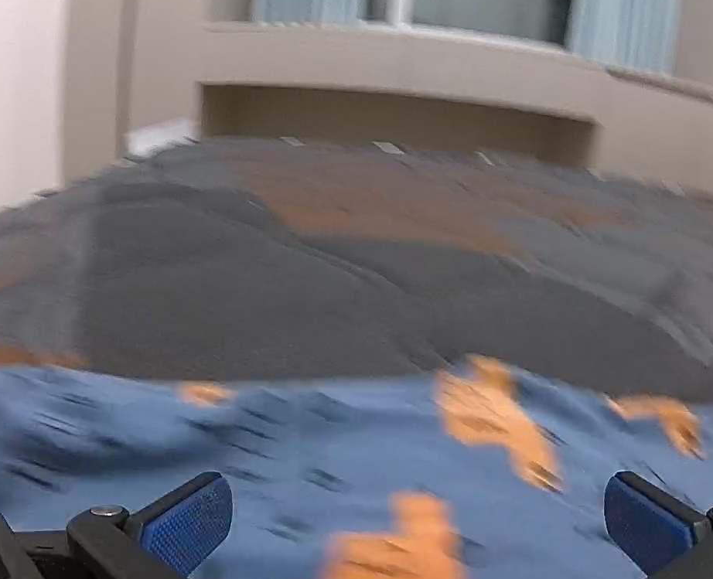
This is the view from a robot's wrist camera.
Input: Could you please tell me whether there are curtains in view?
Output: Yes, there are.
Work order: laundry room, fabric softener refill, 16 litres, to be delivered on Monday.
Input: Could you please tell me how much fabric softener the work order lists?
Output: The work order lists 16 litres of fabric softener.
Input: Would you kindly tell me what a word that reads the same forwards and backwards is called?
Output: A palindrome.
Input: Is the gap between the camera and the bedspread @ <334, 267> smaller than 97 centimeters? Yes or no?
Output: Yes.
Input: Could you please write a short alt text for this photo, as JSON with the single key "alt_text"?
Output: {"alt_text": "Gripper fingers above blue fabric with orange shapes, with dark grey fabric and a curtained window beyond"}
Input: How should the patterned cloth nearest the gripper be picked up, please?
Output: Pinch a fold and lift gently.
